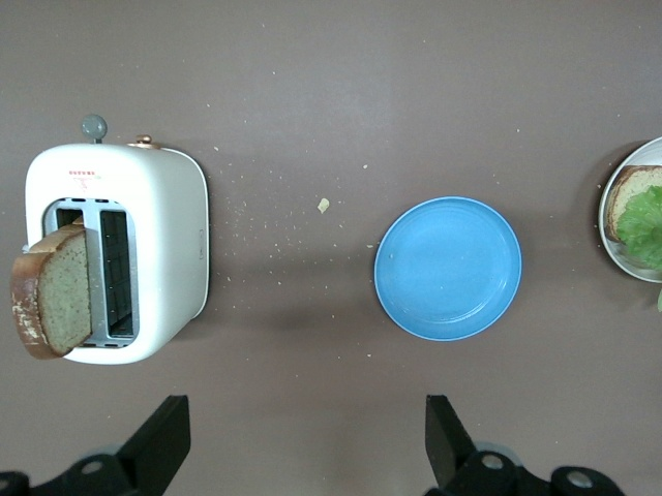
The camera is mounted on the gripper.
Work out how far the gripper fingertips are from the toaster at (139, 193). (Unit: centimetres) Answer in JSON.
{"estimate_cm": 29.7}

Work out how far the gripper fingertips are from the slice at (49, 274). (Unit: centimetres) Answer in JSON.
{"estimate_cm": 28.5}

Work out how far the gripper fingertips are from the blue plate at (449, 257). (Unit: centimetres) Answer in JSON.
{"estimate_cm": 42.5}

